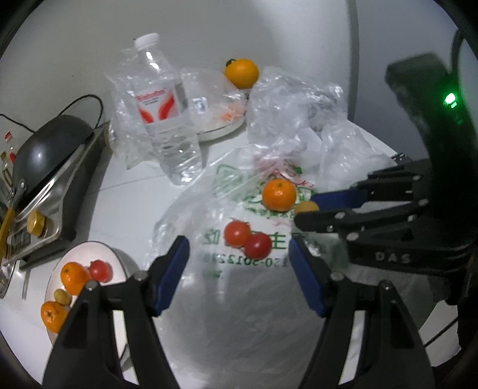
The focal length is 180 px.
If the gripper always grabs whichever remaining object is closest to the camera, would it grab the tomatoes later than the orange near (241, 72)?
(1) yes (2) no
2

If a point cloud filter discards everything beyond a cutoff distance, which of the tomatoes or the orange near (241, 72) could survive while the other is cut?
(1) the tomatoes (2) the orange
1

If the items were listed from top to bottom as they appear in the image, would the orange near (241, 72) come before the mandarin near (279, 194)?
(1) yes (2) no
1

